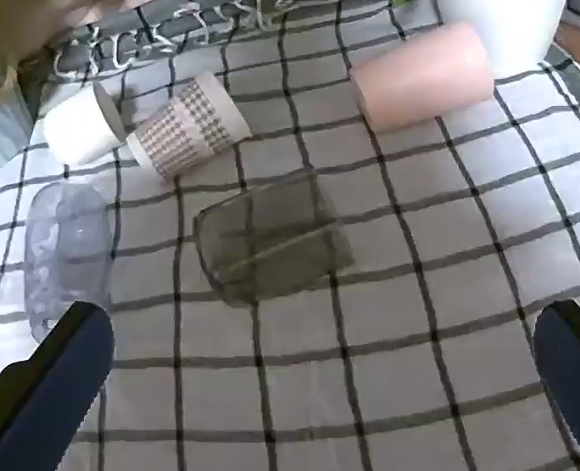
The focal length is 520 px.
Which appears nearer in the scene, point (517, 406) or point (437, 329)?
point (517, 406)

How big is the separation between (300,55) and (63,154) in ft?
0.856

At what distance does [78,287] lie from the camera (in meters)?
0.354

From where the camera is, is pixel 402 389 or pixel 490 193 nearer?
pixel 402 389

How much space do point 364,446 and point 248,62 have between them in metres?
0.395

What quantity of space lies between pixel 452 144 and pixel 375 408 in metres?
0.225

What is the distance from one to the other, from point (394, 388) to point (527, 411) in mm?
85

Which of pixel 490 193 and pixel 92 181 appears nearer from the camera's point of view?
pixel 490 193

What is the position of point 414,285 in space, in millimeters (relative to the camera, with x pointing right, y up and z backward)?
(85, -36, -354)

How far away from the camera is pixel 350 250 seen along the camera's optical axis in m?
0.379

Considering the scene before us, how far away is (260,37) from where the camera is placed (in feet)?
1.795

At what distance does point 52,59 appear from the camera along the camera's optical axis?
0.575 meters

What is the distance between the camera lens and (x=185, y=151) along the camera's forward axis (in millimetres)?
425

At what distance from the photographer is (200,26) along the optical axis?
559 mm

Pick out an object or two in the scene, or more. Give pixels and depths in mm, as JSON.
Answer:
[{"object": "smoky cup", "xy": [273, 249], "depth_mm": 384}]

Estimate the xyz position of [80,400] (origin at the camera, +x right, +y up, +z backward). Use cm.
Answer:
(-4.2, -3.5, -9.7)

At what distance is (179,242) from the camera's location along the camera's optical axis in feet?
1.372

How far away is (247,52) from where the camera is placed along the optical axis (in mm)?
538
